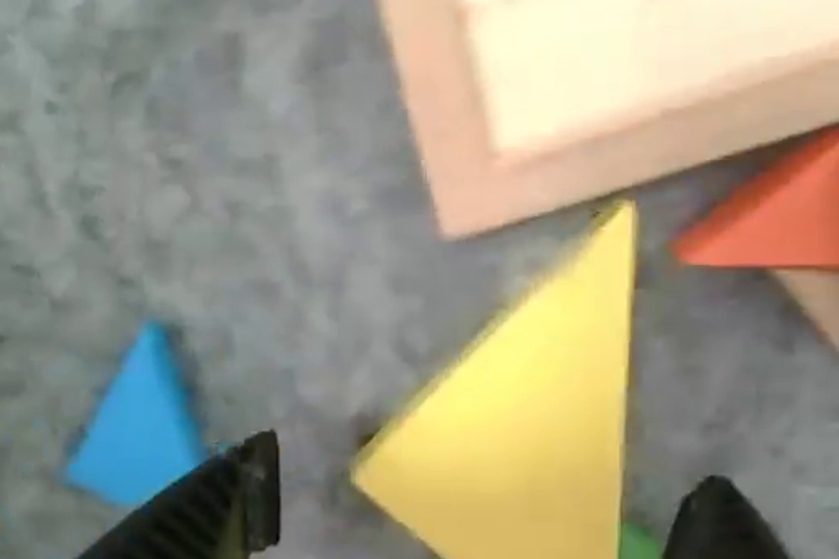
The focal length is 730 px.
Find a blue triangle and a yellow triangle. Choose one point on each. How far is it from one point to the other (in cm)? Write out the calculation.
Blue triangle: at (144, 441), depth ≈ 14.0 cm
Yellow triangle: at (500, 466), depth ≈ 13.9 cm
Gap in the image plane ≈ 6.8 cm
Depth gap = 14.0 − 13.9 = 0.1 cm
Distance = √(gap in the image plane² + depth gap²) = √(6.8² + 0.1²) = 6.8 cm
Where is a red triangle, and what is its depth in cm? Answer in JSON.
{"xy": [779, 220], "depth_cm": 12.0}
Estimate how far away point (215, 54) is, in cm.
11.6
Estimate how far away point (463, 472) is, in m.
0.14
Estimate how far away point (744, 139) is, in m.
0.12
